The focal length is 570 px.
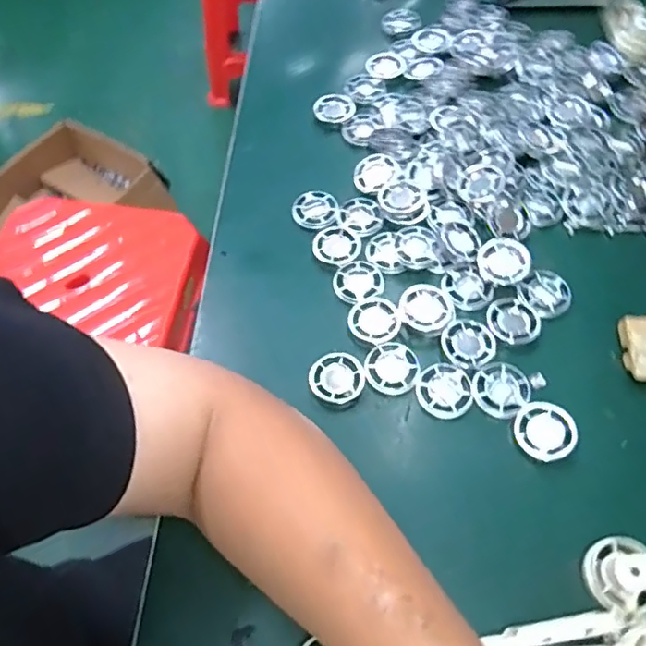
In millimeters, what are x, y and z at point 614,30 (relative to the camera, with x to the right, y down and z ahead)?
(324, -327, 629)

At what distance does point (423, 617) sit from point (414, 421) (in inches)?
7.49

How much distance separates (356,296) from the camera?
45.6 centimetres

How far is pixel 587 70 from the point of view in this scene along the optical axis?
0.568 m

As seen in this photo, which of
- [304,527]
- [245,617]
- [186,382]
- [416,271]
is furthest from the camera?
[416,271]

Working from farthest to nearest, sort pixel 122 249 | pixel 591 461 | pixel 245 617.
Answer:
pixel 122 249 > pixel 591 461 > pixel 245 617

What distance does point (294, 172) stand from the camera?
0.529 m

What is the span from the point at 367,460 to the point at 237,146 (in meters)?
0.329

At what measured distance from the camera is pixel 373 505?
0.280 metres

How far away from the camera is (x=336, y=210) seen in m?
0.501

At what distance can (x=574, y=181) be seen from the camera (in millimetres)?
496

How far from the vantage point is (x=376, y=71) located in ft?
1.958

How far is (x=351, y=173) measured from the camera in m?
0.528

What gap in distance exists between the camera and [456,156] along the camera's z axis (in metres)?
0.509

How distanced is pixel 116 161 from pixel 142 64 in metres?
0.433

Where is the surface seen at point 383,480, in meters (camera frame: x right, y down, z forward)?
(0.042, 0.110, 0.411)

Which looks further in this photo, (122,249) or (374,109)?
(122,249)

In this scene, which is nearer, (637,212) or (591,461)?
(591,461)

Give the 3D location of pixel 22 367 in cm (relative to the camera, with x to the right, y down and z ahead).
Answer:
(-13.6, 2.0, 25.8)

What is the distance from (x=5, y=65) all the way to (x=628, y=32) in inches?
70.08

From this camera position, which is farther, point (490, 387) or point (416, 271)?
point (416, 271)

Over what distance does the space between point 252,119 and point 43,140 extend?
3.572 ft

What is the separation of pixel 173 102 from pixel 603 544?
5.353ft
